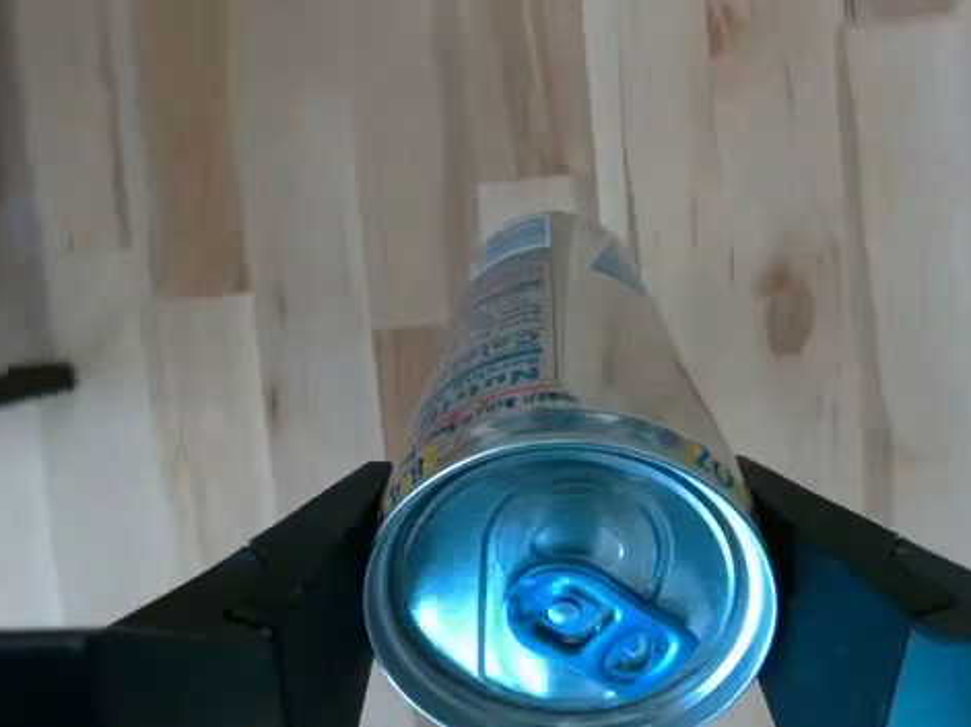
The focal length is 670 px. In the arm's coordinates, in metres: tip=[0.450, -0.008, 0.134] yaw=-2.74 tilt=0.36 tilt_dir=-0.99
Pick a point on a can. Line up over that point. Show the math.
Can: at (572, 585)
Where the gripper would land: (552, 492)
Error right in the picture ≈ 0.002 m
Error up in the picture ≈ -0.004 m
Picture right, in the arm's axes = (cos(yaw), sin(yaw)) = (cos(-2.74), sin(-2.74)) = (-0.920, -0.391)
Picture up, in the arm's axes = (-sin(yaw), cos(yaw)) = (0.391, -0.920)
Move = error right × picture right + error up × picture up = 0.002 × (-0.920, -0.391) + (-0.004) × (0.391, -0.920) = (-0.003, 0.003) m
Goal = tip + move = (0.450, -0.008) + (-0.003, 0.003) = (0.447, -0.005) m
Distance to move = √((-0.003)² + 0.003²) = 0.004 m
Lined up to begin with (within 0.02 m)? 0.004 < 0.02, so yes
